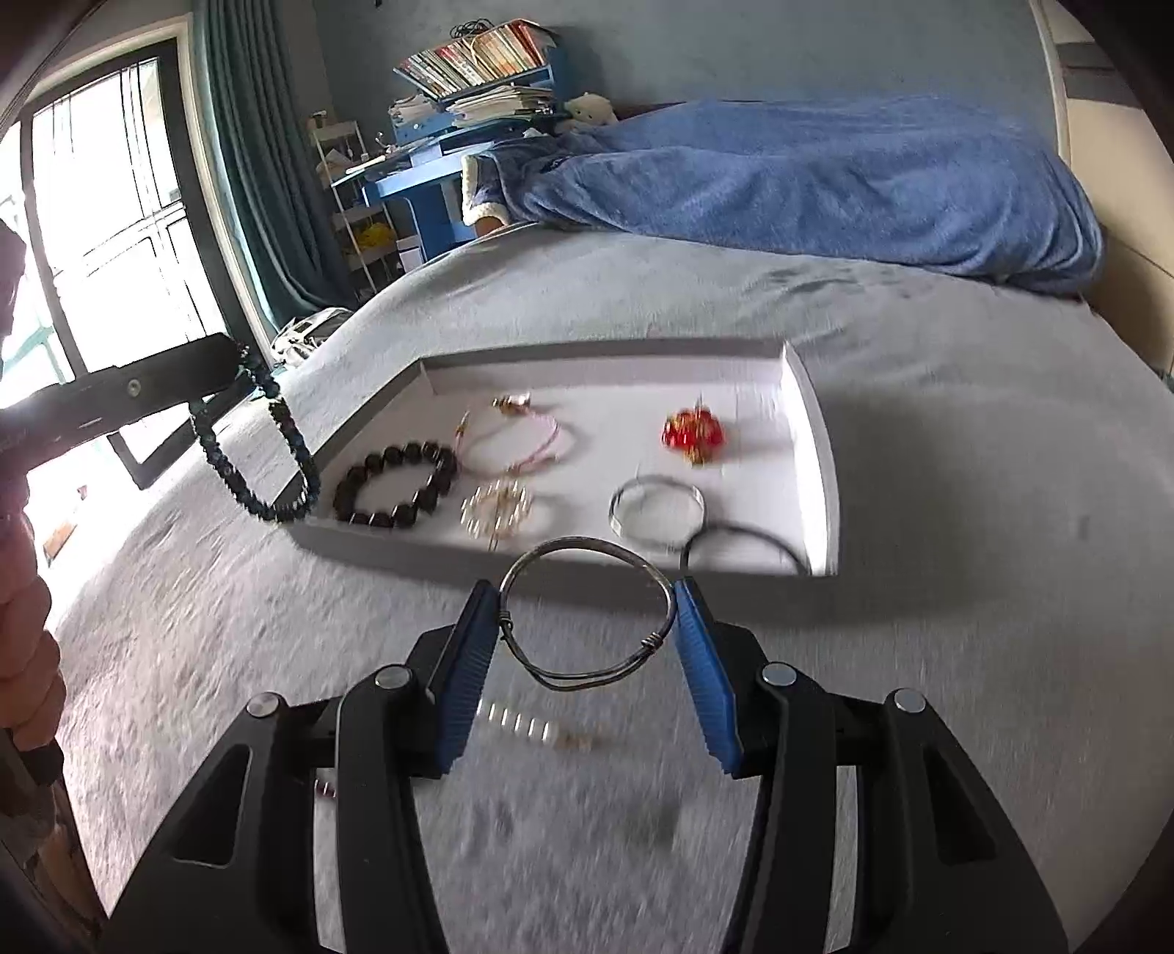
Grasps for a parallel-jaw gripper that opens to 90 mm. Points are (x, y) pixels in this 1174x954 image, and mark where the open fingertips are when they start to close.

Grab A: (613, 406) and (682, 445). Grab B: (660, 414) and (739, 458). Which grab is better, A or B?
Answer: B

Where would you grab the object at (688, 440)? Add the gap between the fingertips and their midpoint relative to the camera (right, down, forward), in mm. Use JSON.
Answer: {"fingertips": [[632, 420], [756, 465]], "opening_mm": 84, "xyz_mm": [62, -23, 253]}

